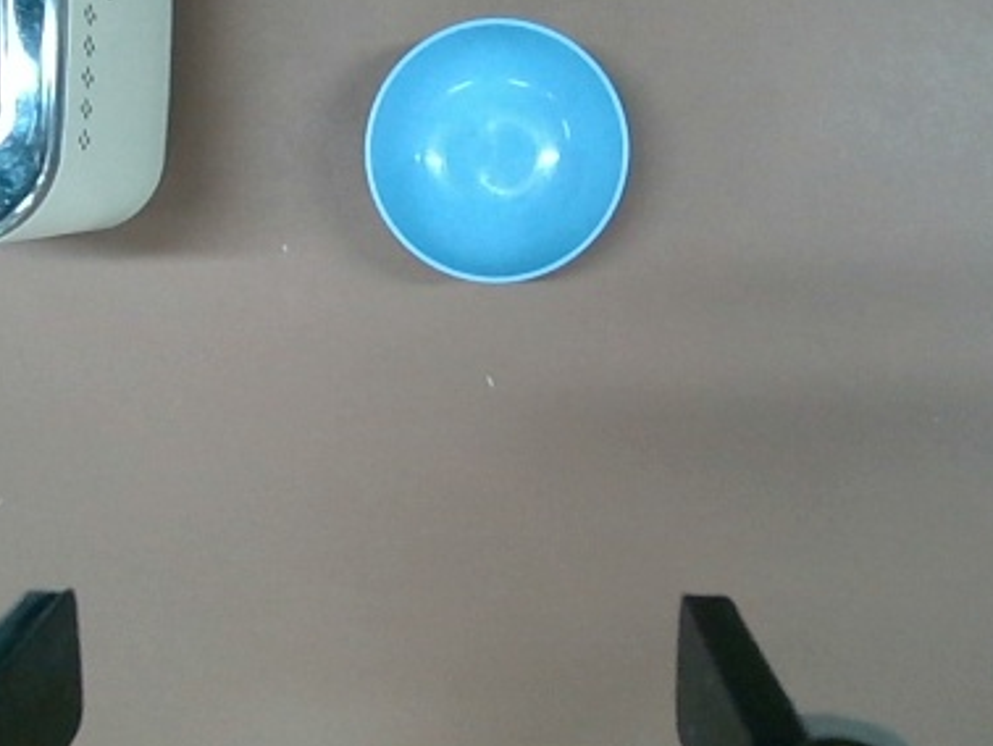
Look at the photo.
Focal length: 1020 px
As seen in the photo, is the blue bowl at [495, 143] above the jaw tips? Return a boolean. True.
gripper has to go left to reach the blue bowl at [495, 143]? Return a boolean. False
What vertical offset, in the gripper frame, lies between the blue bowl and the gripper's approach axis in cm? Up by 9.7 cm.
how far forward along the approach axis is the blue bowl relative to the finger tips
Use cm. 40.0 cm.
